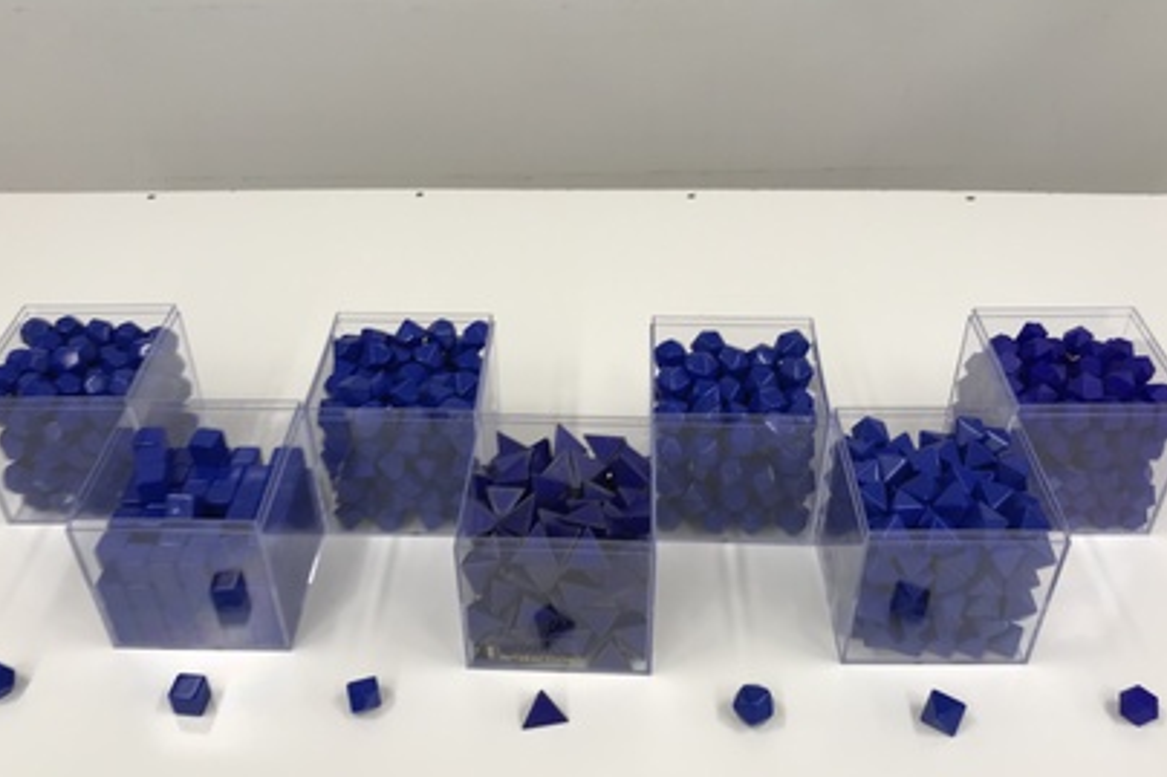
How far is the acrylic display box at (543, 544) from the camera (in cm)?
65.7
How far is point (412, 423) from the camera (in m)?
0.686
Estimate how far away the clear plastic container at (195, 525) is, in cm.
67.2
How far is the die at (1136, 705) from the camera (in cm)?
59.2
